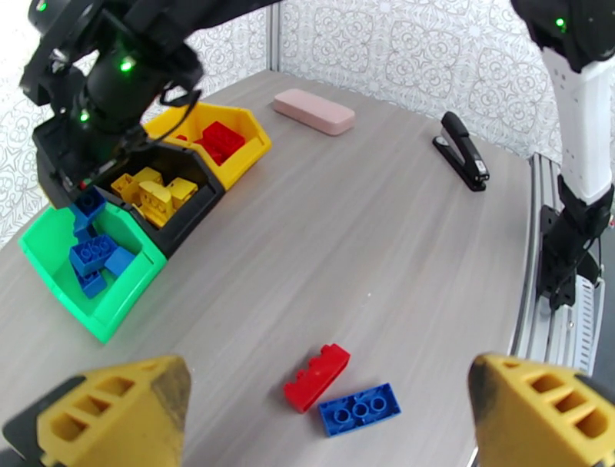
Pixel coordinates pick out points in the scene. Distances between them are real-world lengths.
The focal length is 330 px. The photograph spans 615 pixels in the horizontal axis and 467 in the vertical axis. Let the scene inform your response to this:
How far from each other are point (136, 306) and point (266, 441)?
0.652ft

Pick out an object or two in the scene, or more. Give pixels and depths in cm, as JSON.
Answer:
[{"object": "yellow container", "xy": [246, 135], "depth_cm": 46.1}, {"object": "blue lego", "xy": [359, 409], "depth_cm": 23.7}, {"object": "red lego", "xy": [316, 376], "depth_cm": 24.1}]

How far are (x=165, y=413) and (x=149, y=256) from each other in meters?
0.263

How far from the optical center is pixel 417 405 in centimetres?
24.9

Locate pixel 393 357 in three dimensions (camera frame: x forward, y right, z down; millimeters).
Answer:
(285, 68, 128)

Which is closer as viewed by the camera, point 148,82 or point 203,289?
point 148,82

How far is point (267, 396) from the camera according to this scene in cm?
25.2

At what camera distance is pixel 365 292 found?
33.7 centimetres

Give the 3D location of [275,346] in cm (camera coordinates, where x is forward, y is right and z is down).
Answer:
(28.8, -4.5, 11.6)

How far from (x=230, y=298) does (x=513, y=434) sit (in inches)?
11.91

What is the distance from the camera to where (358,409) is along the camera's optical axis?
0.237m

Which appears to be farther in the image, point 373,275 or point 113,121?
point 373,275

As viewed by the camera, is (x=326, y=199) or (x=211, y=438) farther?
(x=326, y=199)

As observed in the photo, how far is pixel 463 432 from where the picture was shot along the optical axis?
22.6cm

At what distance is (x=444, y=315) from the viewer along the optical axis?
0.319 m

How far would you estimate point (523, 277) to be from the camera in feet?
1.173

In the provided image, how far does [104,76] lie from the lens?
0.456ft

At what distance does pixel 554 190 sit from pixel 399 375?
1.634ft
